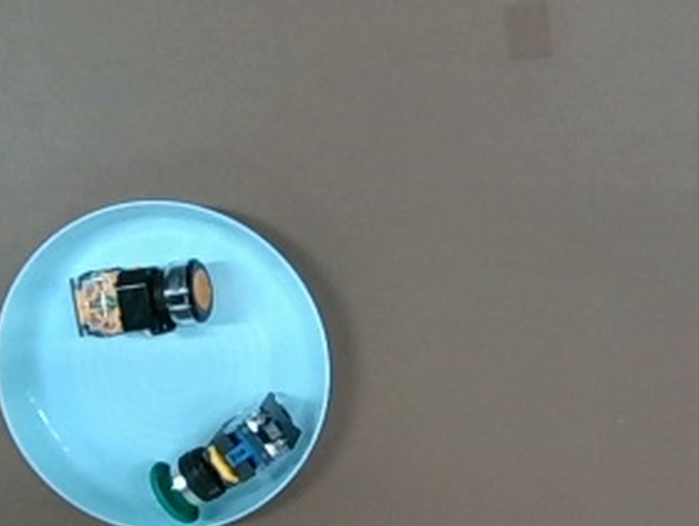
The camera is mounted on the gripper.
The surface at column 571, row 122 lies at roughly 20.4 inches from the camera.
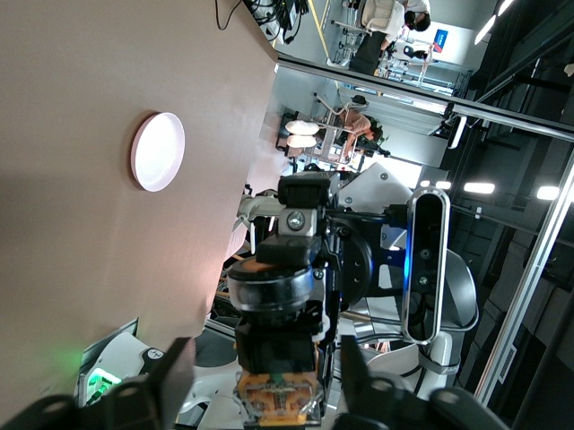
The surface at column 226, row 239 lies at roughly 60.4 inches from the camera.
